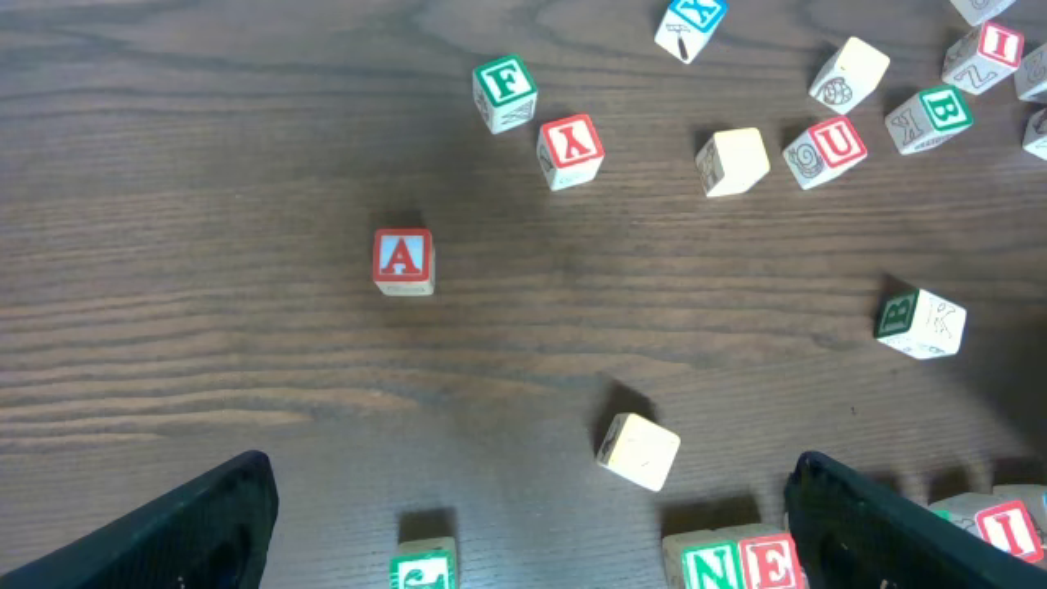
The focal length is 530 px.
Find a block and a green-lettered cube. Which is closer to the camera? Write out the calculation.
Block: pixel (853, 72), depth ~ 34.2 cm
Green-lettered cube: pixel (921, 319), depth ~ 30.3 cm
Compare the depths: 30.3 < 34.2
Closer: green-lettered cube
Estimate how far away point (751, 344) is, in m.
0.323
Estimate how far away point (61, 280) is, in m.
0.297
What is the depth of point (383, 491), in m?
0.285
